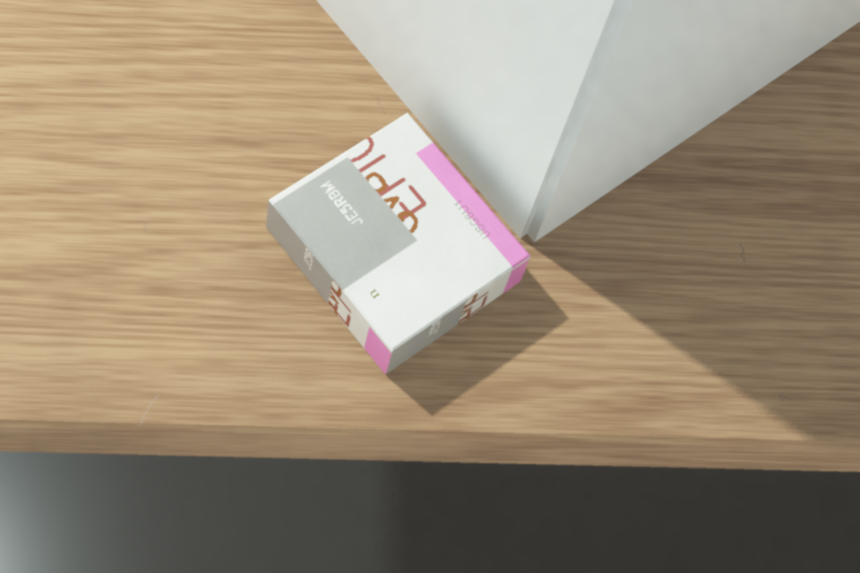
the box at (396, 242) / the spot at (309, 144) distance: 6.5 centimeters
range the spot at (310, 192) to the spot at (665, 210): 14.2 centimeters
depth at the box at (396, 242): 64.9 centimeters
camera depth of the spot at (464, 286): 64.5 centimeters
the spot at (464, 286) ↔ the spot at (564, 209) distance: 5.6 centimeters
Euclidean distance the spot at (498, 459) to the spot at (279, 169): 13.8 centimeters
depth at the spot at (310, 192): 65.3 centimeters
